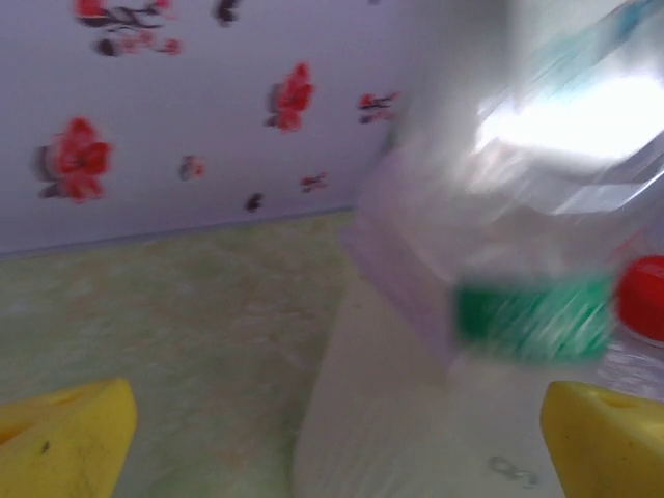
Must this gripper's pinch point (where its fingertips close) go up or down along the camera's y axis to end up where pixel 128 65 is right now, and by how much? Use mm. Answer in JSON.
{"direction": "up", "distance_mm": 254}

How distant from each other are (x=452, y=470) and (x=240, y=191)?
0.60 meters

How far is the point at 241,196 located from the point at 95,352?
36.9 centimetres

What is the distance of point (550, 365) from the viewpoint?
166mm

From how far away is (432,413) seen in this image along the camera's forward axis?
20.8cm

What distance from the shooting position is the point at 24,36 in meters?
0.42

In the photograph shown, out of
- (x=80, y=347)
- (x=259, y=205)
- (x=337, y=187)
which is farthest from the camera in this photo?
(x=337, y=187)

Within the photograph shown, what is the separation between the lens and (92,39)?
459 millimetres

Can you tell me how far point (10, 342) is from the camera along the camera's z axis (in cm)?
41.2

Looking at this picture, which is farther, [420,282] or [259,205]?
[259,205]

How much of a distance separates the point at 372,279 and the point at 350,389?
8.9 centimetres

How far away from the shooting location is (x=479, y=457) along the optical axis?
0.20 m

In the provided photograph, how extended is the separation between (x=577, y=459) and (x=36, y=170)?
60.2 centimetres

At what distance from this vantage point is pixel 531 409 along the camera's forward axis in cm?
17.4

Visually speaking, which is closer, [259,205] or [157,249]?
[157,249]

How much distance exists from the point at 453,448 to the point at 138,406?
323 millimetres

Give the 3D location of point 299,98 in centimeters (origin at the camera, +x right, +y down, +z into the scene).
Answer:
(-5.5, -25.4, 68.5)

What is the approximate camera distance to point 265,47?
0.59 meters

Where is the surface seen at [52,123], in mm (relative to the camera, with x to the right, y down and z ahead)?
(-333, -148, 480)

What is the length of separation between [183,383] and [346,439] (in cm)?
22.9

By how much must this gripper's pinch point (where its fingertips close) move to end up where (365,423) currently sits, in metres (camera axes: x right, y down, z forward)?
(0.020, 0.080, 0.160)

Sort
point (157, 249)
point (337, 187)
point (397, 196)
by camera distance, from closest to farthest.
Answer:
point (397, 196) < point (157, 249) < point (337, 187)

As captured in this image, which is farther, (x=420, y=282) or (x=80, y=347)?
(x=80, y=347)

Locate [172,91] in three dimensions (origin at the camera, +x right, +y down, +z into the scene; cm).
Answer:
(-21.6, -21.2, 54.8)

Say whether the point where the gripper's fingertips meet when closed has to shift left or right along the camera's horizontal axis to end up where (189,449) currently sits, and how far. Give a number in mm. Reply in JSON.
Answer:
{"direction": "left", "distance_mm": 135}

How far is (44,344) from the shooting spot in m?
0.42

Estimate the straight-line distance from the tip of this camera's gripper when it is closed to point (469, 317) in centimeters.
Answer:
10.2
